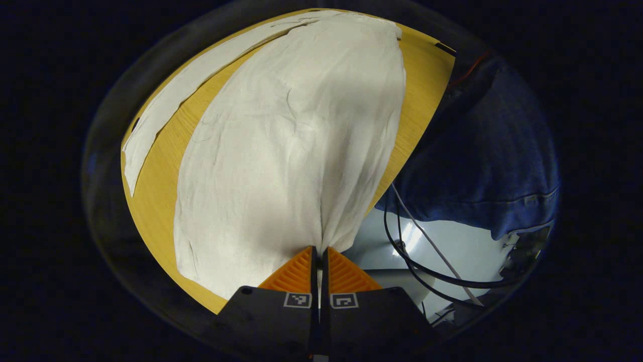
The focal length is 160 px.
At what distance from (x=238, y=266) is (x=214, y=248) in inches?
1.32

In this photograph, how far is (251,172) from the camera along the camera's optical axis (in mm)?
126

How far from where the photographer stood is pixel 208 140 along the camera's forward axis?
132mm

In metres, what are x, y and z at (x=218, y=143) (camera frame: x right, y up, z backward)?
(-0.102, 0.046, -0.130)

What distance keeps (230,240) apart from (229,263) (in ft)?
0.106

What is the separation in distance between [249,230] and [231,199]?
3.5 centimetres

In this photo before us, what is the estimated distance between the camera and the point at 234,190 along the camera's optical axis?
12.8 cm

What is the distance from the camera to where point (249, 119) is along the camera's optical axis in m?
0.129

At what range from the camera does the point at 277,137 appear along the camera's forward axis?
0.126 metres

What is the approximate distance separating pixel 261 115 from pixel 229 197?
9.0cm

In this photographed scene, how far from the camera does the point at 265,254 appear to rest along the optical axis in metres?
0.129

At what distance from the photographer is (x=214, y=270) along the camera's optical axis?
0.414 ft

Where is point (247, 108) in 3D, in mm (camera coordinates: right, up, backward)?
(-74, 86, -131)

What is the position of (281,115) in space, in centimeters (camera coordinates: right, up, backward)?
(-3.6, 6.9, -12.7)

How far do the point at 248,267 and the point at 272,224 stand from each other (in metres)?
0.064

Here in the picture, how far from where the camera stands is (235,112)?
13.2 centimetres

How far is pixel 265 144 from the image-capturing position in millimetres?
126
